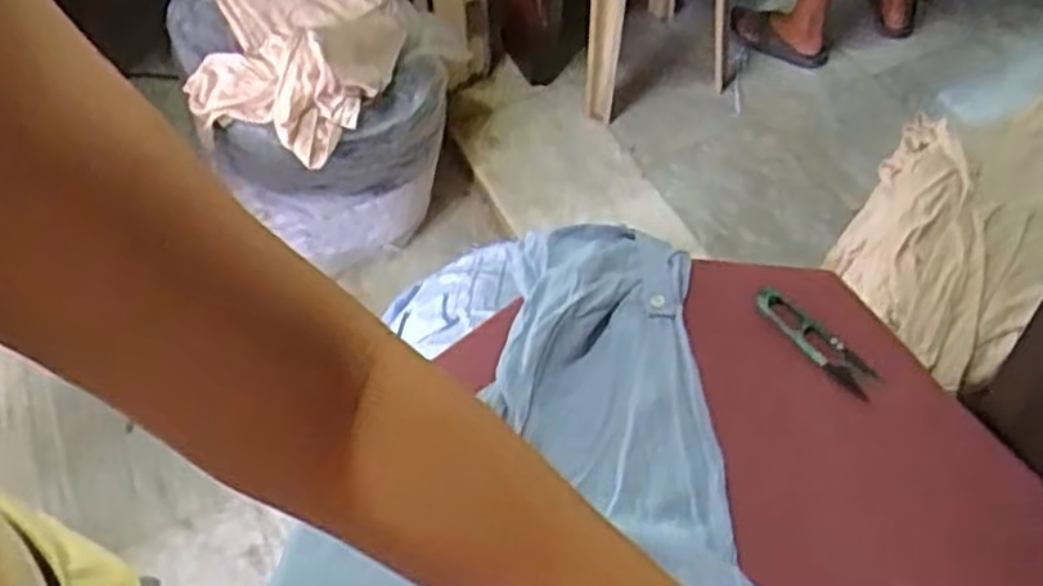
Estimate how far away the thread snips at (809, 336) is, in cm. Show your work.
Endpoints: (757, 292), (867, 383)
Real size ≈ 9.7 cm
Size in pixels = √((867 - 757)² + (383 - 292)²) = 143 px
Focal length ≈ 910 px
Distance from the camera = focal length · real size / size in pixels = 910 · 9.7 / 143 = 61.7 cm
